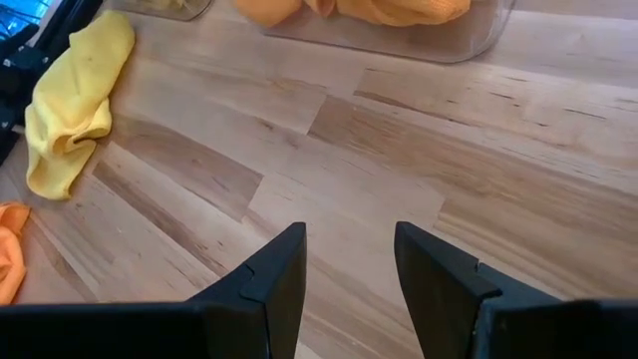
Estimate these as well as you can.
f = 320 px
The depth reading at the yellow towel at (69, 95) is 390 mm.
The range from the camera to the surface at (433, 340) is 79 mm.
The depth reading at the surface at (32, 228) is 393 mm.
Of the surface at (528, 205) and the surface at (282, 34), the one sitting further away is the surface at (282, 34).
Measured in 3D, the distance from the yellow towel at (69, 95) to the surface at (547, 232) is 502 mm.
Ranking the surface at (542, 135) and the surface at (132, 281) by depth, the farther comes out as the surface at (132, 281).
